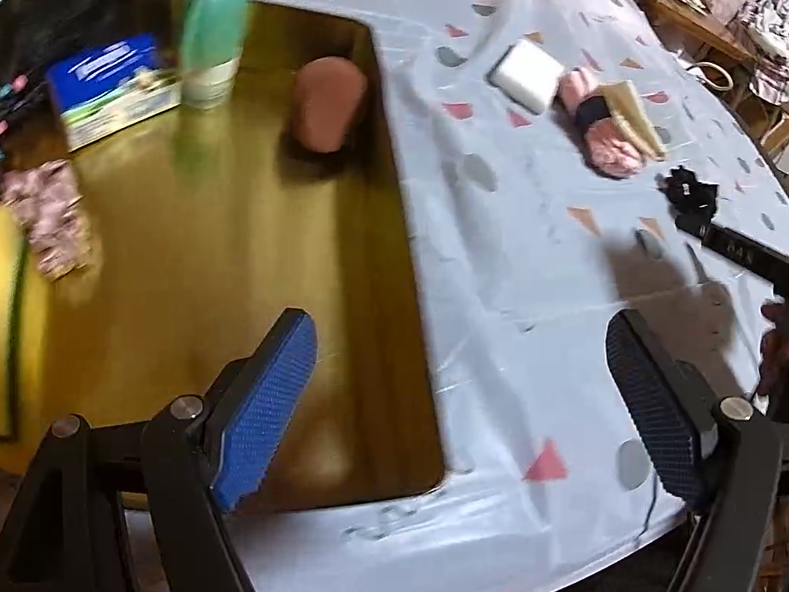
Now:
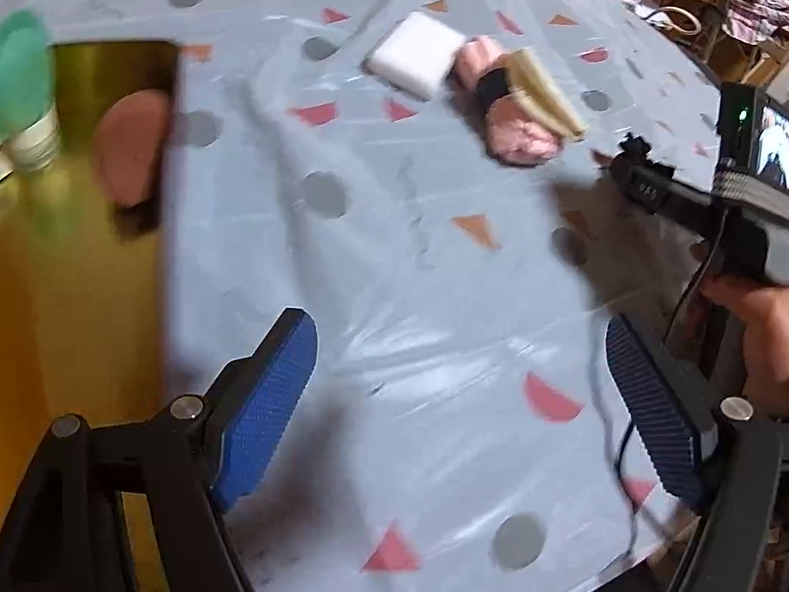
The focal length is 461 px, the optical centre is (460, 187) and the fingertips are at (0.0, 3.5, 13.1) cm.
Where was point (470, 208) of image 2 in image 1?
[580, 203]
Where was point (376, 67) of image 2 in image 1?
[500, 79]
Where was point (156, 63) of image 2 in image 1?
[324, 39]
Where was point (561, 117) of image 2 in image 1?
[649, 140]
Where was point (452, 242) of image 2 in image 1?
[570, 225]
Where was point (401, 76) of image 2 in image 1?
[520, 90]
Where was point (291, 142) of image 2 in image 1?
[446, 127]
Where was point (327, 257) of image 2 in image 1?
[486, 221]
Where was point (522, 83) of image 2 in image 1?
[620, 109]
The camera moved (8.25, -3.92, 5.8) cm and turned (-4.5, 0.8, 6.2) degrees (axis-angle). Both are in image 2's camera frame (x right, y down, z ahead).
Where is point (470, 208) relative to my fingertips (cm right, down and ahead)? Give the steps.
In image 1: (580, 203)
Lens distortion: small
Without the rotation = (580, 203) rotated by (4.5, -0.8, -6.2) degrees = (572, 154)
Shift in x = 572 - 470 = 102 px
Pixels from centre = 572 - 460 = 112 px
Depth = (focal length * move right - pixels from centre * move ahead) / shift = (461 * 8.25 - 112 * 5.8) / 102 = (3803.25 - 649.6) / 102 = 3153.65 / 102 = 30.9 cm
Right of the camera = (x - centre x) * depth / focal length = (470 - 460) * 30.9 / 461 = 0.7 cm
Down from the camera = (y - centre y) * depth / focal length = (208 - 187) * 30.9 / 461 = 1.4 cm
From the fingertips = (right, down, depth) - fingertips = (0.7, 1.4, 30.9) - (0.0, 3.5, 13.1) = (0.7, -2.1, 17.8) cm
If I closed now, would that point be between the fingertips? no
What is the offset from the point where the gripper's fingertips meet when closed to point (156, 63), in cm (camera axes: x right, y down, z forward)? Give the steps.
In image 1: (324, 39)
Lens distortion: too large to triangulate
Estimated depth ≈ 22.4 cm
Right of the camera ≈ -18.2 cm
Down from the camera ≈ -7.4 cm
From the fingertips = (right, down, depth) - fingertips = (-18.2, -7.4, 22.4) - (0.0, 3.5, 13.1) = (-18.2, -10.9, 9.3) cm
If I closed now, would that point be between the fingertips? no
